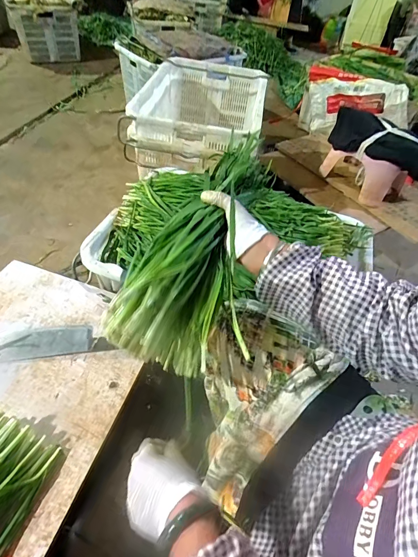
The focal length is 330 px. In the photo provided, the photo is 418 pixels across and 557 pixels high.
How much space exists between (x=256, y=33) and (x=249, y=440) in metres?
2.708

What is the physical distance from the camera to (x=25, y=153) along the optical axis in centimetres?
170.5

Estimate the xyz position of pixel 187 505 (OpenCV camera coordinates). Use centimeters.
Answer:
(-2.2, 23.7, 34.6)

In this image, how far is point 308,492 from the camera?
433mm

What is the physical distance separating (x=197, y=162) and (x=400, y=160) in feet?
2.424

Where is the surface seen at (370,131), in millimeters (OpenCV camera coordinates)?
(613, -558, 1263)

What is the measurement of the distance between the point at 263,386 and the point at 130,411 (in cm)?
39.3

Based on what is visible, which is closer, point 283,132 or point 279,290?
point 279,290

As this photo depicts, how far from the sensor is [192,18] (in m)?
2.140

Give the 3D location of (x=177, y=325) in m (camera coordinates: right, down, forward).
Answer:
(-0.046, 0.069, 0.487)

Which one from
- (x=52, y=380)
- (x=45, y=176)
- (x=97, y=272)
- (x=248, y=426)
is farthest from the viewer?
(x=45, y=176)

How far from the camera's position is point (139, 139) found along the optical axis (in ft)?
3.788

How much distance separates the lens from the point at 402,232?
4.220 feet

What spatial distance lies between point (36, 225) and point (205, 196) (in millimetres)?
1085

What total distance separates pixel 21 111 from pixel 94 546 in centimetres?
219.5

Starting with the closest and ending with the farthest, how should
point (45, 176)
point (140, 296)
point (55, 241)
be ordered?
point (140, 296), point (55, 241), point (45, 176)

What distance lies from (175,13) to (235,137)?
1.610 meters

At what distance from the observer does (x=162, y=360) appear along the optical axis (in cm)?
48.3

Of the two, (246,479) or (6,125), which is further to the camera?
(6,125)

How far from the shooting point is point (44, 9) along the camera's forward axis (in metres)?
1.997

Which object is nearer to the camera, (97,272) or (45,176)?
(97,272)

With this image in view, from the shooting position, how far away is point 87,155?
69.48 inches

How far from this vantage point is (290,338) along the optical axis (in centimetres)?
54.7
